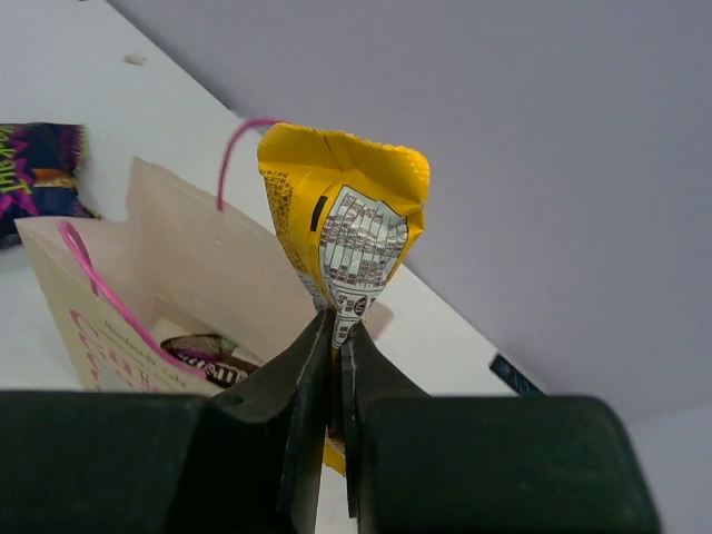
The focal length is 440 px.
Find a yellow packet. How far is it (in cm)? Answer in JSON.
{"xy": [347, 195], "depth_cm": 11.5}
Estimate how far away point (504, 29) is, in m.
0.388
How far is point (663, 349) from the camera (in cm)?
47.3
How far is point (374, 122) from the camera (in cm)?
54.1
